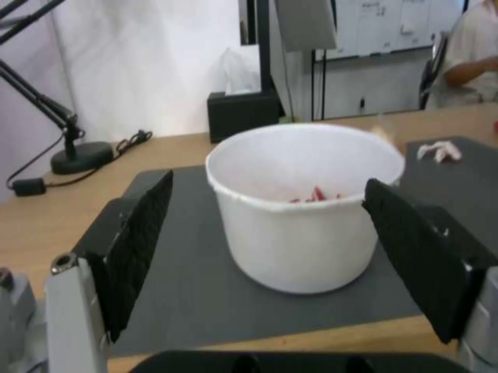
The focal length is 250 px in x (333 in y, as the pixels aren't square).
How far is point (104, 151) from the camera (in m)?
0.662
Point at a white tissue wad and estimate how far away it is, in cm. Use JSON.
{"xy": [241, 61], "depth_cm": 70.2}
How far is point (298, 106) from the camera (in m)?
2.927
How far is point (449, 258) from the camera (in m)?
0.076
